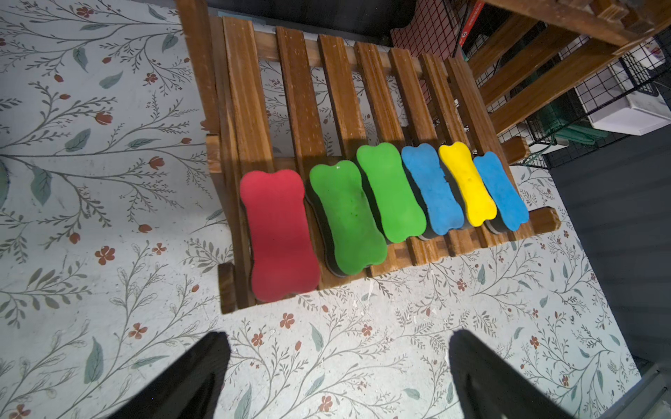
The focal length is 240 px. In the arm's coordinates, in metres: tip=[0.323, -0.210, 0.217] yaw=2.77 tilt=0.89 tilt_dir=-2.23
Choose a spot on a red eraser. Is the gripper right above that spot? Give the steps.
Red eraser: pixel (285, 271)
Where the gripper would land: (278, 319)
Error right in the picture ≈ -0.019 m (as if seen from straight overhead; perspective puts the point's pixel right of the landing spot)
Error up in the picture ≈ 0.029 m
Picture right, in the arm's axes = (cos(yaw), sin(yaw)) = (cos(2.77), sin(2.77)) = (-0.932, 0.363)
Picture up, in the arm's axes = (-sin(yaw), cos(yaw)) = (-0.363, -0.932)
Move = error right × picture right + error up × picture up = -0.019 × (-0.932, 0.363) + 0.029 × (-0.363, -0.932) = (0.007, -0.034) m
New position = tip + move = (0.323, -0.210) + (0.007, -0.034) = (0.330, -0.244) m
Distance to move = √(0.007² + (-0.034)²) = 0.035 m
Lined up (within 0.02 m)? 0.035 ≥ 0.02, so no
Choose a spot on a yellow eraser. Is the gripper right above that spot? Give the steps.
Yellow eraser: pixel (455, 154)
Where the gripper would land: (278, 319)
Error right in the picture ≈ 0.118 m
Error up in the picture ≈ 0.125 m
Picture right, in the arm's axes = (cos(yaw), sin(yaw)) = (cos(2.77), sin(2.77)) = (-0.932, 0.363)
Picture up, in the arm's axes = (-sin(yaw), cos(yaw)) = (-0.363, -0.932)
Move = error right × picture right + error up × picture up = 0.118 × (-0.932, 0.363) + 0.125 × (-0.363, -0.932) = (-0.155, -0.074) m
New position = tip + move = (0.323, -0.210) + (-0.155, -0.074) = (0.168, -0.284) m
Distance to move = √((-0.155)² + (-0.074)²) = 0.172 m
Lined up (within 0.02 m)? 0.172 ≥ 0.02, so no
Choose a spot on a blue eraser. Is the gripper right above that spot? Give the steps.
Blue eraser: pixel (444, 210)
Where the gripper would land: (278, 319)
Error right in the picture ≈ 0.098 m
Error up in the picture ≈ 0.076 m
Picture right, in the arm's axes = (cos(yaw), sin(yaw)) = (cos(2.77), sin(2.77)) = (-0.932, 0.363)
Picture up, in the arm's axes = (-sin(yaw), cos(yaw)) = (-0.363, -0.932)
Move = error right × picture right + error up × picture up = 0.098 × (-0.932, 0.363) + 0.076 × (-0.363, -0.932) = (-0.119, -0.035) m
New position = tip + move = (0.323, -0.210) + (-0.119, -0.035) = (0.204, -0.245) m
Distance to move = √((-0.119)² + (-0.035)²) = 0.124 m
Lined up (within 0.02 m)? 0.124 ≥ 0.02, so no
